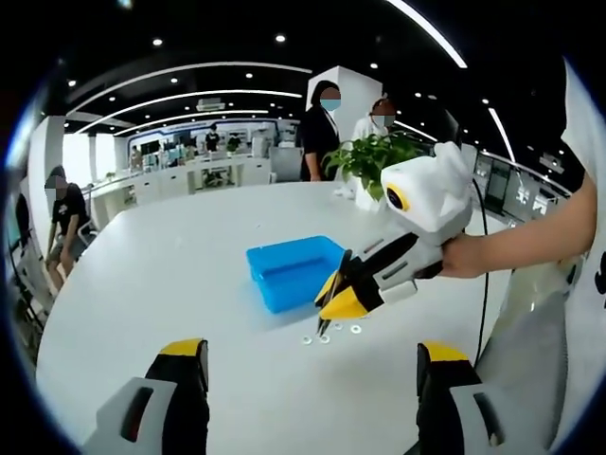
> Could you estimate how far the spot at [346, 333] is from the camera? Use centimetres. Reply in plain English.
Along the camera's viewing axis, the spot at [346, 333] is 26.7cm out.
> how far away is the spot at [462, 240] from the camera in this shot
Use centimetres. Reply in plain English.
The camera is separated from the spot at [462, 240] by 15.6cm.
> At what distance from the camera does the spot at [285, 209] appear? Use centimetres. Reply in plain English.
Measured from the camera, the spot at [285, 209] is 71.6cm away.
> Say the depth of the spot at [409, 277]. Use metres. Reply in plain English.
The spot at [409, 277] appears at a camera distance of 0.154m.
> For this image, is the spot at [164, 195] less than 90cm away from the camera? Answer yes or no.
No
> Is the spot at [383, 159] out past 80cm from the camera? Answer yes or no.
No
